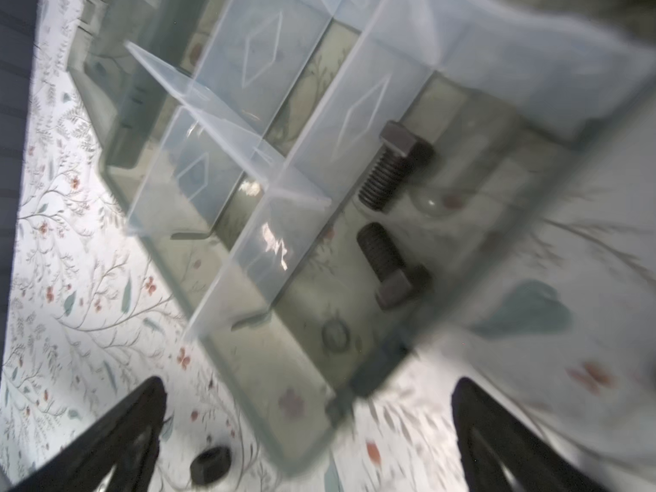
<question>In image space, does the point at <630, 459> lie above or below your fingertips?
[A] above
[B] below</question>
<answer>[B]</answer>
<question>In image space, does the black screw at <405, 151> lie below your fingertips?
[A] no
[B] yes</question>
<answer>[A]</answer>
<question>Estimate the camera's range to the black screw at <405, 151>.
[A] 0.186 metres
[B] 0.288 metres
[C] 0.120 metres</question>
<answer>[C]</answer>
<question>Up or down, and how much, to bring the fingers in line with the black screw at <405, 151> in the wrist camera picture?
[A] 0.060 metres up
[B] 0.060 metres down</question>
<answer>[A]</answer>
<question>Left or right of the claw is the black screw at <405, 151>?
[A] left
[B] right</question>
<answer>[B]</answer>
